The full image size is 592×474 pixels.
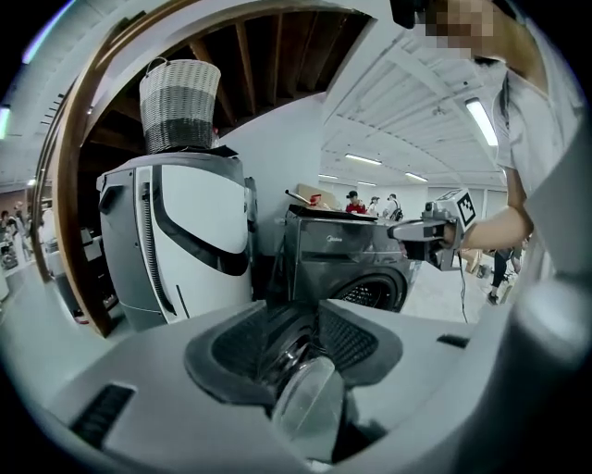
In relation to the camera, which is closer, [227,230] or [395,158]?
[227,230]

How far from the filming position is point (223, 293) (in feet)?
1.673

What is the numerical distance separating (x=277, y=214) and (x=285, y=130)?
1.119m

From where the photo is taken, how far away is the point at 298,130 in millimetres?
1589

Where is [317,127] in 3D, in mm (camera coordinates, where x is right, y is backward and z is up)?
(330, -1645, 1493)

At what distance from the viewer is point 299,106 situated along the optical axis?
1.480 meters

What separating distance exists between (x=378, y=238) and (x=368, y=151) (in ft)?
14.871

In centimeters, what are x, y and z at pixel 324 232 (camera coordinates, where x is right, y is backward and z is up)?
(8.9, -40.3, 0.5)

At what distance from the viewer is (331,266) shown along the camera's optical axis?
1.416 feet

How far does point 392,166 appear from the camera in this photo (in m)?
4.418

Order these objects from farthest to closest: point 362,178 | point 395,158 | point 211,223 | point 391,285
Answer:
1. point 362,178
2. point 395,158
3. point 391,285
4. point 211,223

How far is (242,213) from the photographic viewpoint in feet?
1.984

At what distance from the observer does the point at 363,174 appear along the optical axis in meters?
5.620

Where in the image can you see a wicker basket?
(178, 102)

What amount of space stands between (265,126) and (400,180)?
6.932 meters

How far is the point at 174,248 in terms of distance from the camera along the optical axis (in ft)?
1.301

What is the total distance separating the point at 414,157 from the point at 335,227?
5279 millimetres

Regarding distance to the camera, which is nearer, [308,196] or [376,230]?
[376,230]
